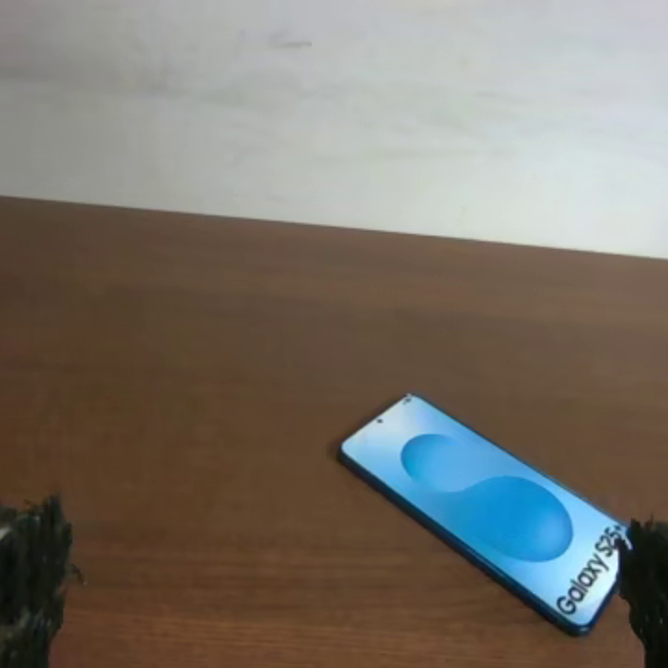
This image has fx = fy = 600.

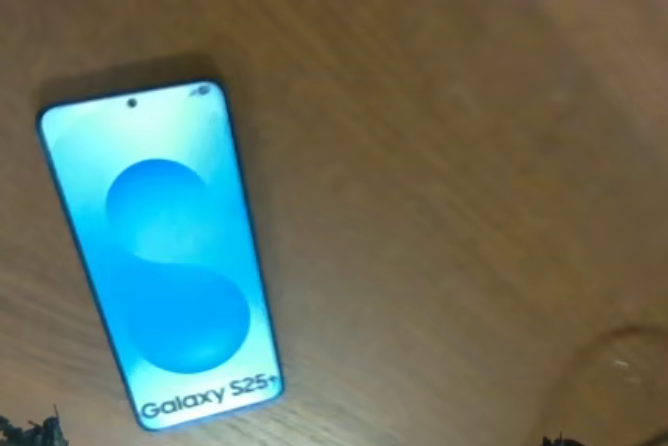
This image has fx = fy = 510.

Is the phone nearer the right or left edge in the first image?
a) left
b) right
b)

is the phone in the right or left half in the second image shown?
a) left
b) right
a)

